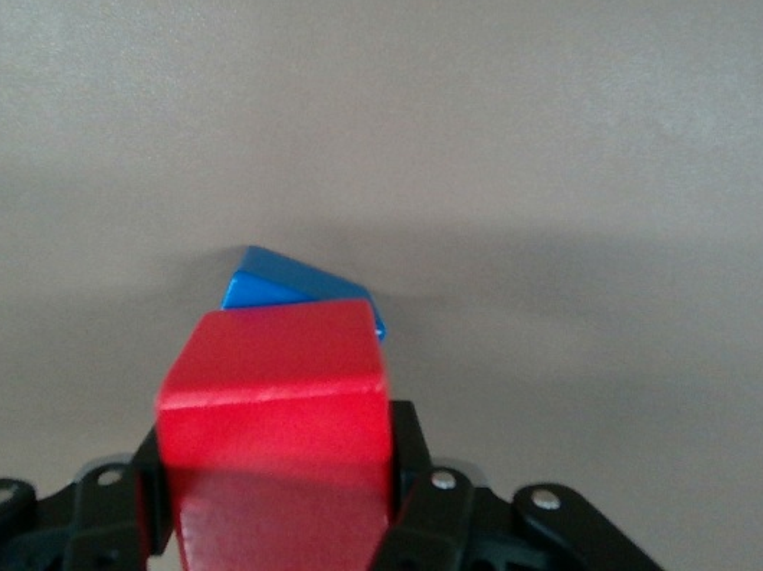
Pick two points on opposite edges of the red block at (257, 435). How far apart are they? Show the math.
Real span ≈ 5.0 cm
Edges: (159, 435), (390, 435)
Apparent span = 390 − 159 = 231 px
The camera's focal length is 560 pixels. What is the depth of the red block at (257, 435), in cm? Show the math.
Depth = focal length × real span ÷ apparent span = 560 × 5.0 ÷ 231 = 12.1 cm
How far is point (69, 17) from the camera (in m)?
0.199
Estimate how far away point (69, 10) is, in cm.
19.9
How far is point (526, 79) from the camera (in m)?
0.210
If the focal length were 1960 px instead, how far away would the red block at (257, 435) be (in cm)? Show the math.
Depth = focal length × real span ÷ apparent span = 1960 × 5.0 ÷ 231 = 42.4 cm
